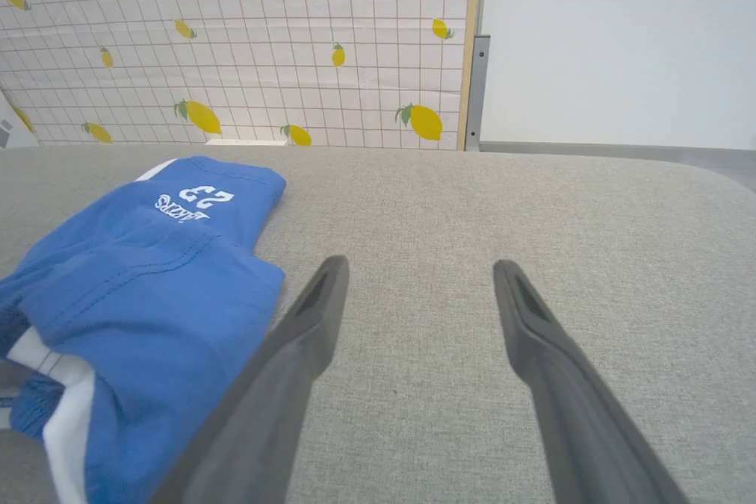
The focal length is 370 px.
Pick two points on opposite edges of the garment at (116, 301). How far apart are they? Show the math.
True span ≈ 25.6 cm
Opposite edges: (23, 432), (218, 161)
Span in the image = √((218 - 23)² + (432 - 161)²) = 334 px
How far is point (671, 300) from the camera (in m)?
0.256
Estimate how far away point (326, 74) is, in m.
0.867
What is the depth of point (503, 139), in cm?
111.7
